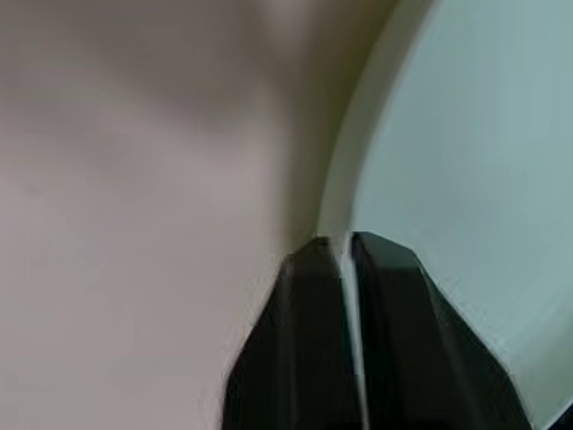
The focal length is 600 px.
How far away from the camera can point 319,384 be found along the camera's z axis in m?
0.07

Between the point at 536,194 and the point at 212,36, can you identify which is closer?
the point at 212,36

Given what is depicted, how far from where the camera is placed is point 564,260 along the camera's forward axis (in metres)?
0.21

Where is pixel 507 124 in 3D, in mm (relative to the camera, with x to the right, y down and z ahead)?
(62, -26, 166)

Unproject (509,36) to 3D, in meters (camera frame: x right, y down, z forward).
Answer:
(0.057, -0.045, 0.149)

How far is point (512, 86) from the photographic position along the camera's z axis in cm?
16.0

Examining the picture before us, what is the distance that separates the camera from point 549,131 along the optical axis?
0.18m

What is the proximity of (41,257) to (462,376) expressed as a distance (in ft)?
0.30

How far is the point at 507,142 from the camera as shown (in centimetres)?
17.0

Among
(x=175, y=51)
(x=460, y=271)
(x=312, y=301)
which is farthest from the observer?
(x=460, y=271)

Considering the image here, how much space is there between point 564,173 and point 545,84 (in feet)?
0.13

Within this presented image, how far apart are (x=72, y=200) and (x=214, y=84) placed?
0.04 metres

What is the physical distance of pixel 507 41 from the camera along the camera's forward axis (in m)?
0.15

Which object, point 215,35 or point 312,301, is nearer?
point 312,301

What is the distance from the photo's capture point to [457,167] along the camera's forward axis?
15.8 centimetres

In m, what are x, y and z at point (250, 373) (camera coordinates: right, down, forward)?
(-0.004, 0.019, 0.070)

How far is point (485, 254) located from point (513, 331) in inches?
1.68

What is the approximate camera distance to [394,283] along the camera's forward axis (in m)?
0.08

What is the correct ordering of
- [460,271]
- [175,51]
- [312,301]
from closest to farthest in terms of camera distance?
[312,301], [175,51], [460,271]

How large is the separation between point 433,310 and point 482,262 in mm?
120

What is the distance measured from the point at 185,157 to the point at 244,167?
0.054 feet

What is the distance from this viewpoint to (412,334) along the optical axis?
0.07m
